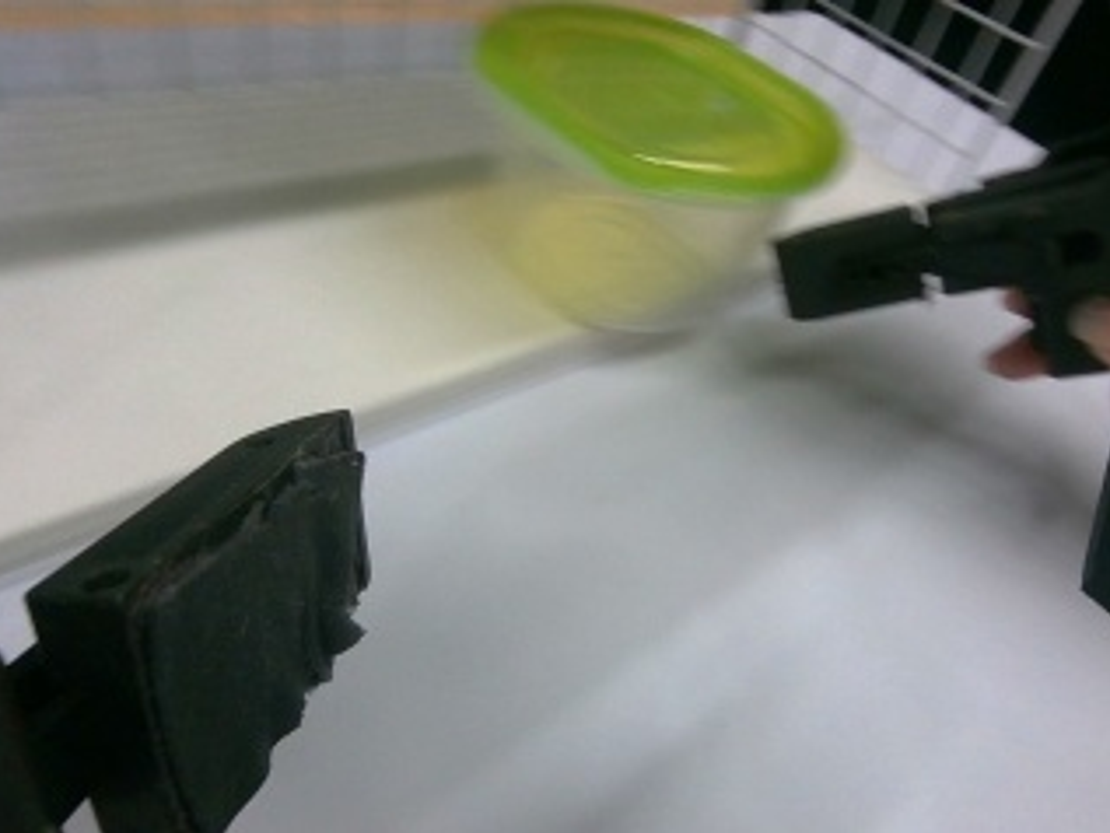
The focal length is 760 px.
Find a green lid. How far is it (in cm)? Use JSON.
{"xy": [663, 103], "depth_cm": 22.4}
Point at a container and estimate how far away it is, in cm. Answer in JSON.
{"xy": [632, 257], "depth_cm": 20.7}
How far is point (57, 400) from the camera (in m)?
0.158
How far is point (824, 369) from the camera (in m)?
0.269
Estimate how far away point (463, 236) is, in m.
0.237
